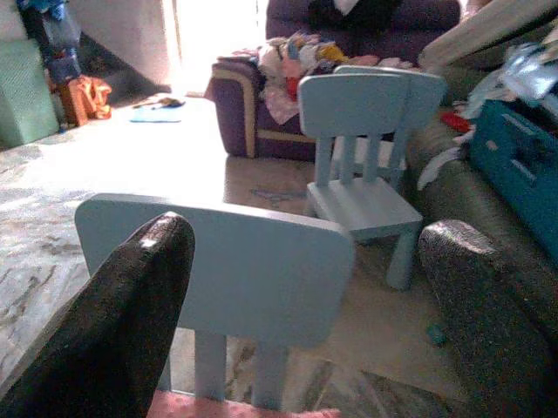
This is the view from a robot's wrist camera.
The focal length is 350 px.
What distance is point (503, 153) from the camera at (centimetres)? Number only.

89.0

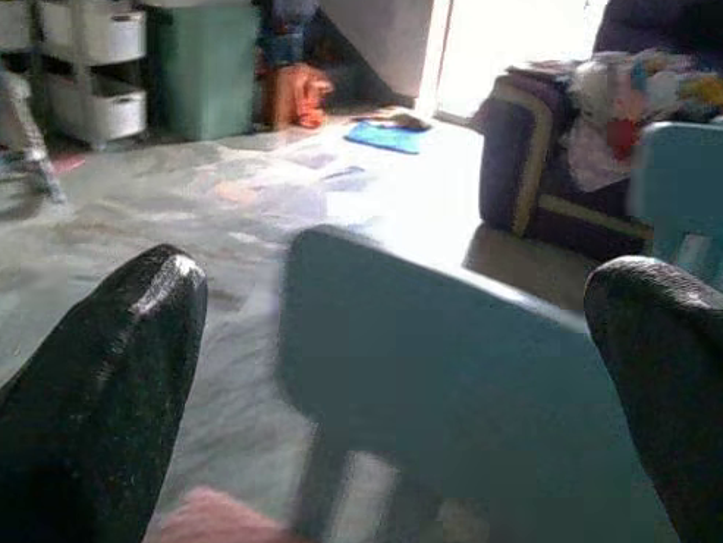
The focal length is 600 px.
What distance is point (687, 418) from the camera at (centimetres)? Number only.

7.9

